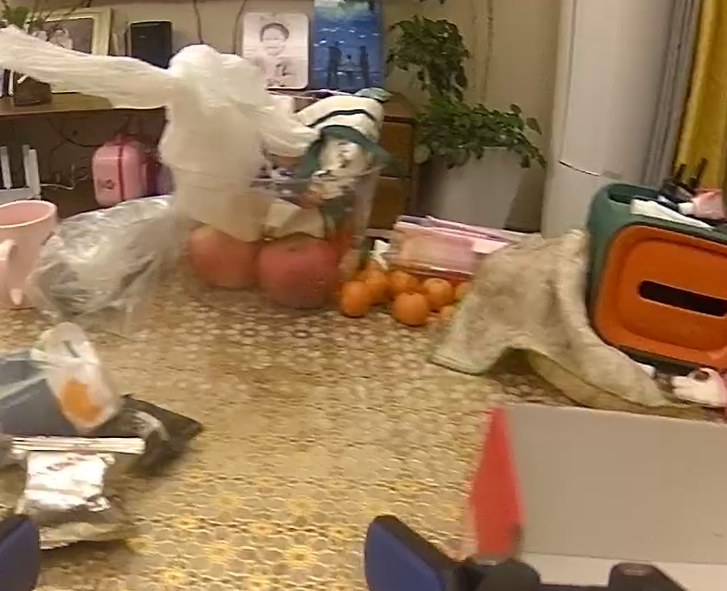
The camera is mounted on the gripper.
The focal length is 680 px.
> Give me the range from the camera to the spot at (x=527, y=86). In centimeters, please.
It's roughly 189.6cm from the lens.
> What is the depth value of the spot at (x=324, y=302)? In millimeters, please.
689mm.
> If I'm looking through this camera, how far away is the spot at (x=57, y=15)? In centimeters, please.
The camera is 185.1cm from the spot at (x=57, y=15).
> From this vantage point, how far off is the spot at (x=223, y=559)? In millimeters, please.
I'd estimate 380mm.
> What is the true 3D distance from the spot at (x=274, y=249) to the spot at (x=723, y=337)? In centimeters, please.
Looks like 46.3cm.
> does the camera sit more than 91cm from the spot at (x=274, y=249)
nope
